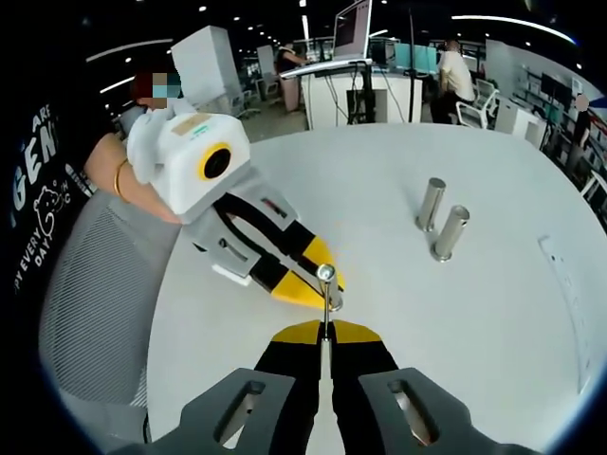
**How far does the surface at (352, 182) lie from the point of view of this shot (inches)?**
11.7 inches

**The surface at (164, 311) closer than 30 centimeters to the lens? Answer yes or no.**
yes

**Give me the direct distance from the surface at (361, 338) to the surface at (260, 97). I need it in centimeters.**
521.5 centimeters

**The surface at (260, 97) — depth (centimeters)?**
391.1 centimeters

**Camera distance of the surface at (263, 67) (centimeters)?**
344.2 centimeters

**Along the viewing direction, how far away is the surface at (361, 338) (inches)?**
3.2 inches

